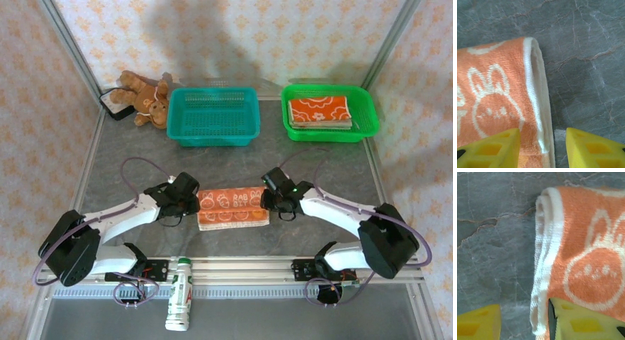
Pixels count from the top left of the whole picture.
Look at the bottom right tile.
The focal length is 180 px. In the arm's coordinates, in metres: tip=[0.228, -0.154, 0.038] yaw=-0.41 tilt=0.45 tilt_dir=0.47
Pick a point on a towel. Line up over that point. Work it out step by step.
Towel: pixel (605, 246)
Spot straight below the gripper: (512, 289)
Offset right in the image ≈ 0.056 m
Offset up in the image ≈ 0.030 m
Image right, in the arm's axes = (cos(yaw), sin(yaw)) = (cos(-0.41), sin(-0.41)) = (0.917, -0.399)
Image up, in the arm's axes = (-sin(yaw), cos(yaw)) = (0.399, 0.917)
Move = offset right × image right + offset up × image up = 0.056 × (0.917, -0.399) + 0.030 × (0.399, 0.917) = (0.063, 0.005) m
Target = tip + move = (0.228, -0.154) + (0.063, 0.005) = (0.291, -0.149) m
Distance to move = √(0.063² + 0.005²) = 0.063 m
Already lined up (within 0.02 m)? 0.063 ≥ 0.02, so no
